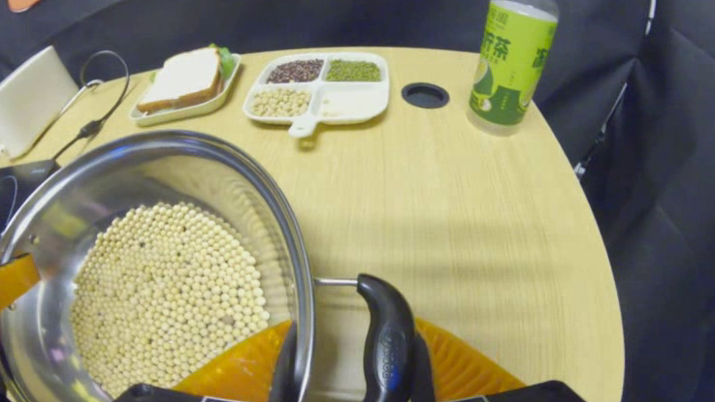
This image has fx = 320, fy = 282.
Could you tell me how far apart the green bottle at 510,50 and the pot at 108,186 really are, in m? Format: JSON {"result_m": 0.357}
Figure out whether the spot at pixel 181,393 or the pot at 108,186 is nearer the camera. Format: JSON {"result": "spot at pixel 181,393"}
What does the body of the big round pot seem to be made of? It seems to be made of shiny metal, probably stainless steel.
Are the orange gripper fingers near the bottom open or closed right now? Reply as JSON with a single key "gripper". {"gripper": "open"}
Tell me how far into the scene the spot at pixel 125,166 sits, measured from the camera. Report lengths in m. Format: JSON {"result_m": 0.195}
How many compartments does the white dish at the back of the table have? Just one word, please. Four
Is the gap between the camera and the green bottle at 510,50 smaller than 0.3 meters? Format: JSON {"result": true}
